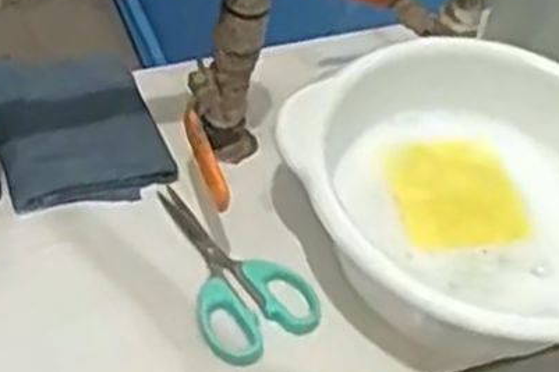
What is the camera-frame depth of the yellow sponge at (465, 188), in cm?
61.5
